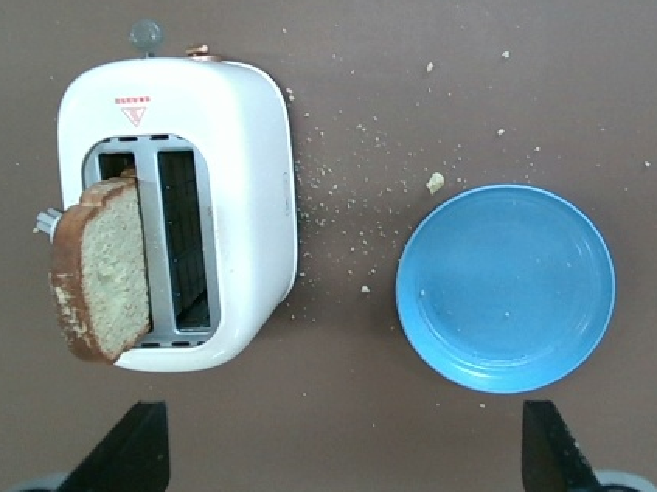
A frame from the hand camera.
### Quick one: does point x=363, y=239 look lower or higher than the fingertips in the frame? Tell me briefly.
Point x=363, y=239 is higher in the frame.

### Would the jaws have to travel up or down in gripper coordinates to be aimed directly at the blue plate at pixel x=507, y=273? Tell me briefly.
It's down.

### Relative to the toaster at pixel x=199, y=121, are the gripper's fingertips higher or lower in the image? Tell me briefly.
The gripper's fingertips are lower in the image.

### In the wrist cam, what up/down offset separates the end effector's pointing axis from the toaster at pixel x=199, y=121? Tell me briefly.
Shift 84 millimetres up to line up.

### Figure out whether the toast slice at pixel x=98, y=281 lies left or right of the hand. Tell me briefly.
I'd say left.

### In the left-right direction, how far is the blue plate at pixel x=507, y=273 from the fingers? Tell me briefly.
Roughly 123 millimetres to the right.

